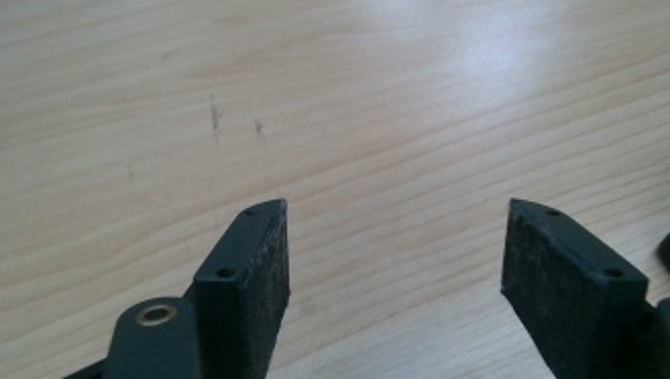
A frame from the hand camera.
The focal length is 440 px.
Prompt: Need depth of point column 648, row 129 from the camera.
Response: 7.3 inches

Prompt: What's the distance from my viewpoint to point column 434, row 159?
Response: 7.5 inches

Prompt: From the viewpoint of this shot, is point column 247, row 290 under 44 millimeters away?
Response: no

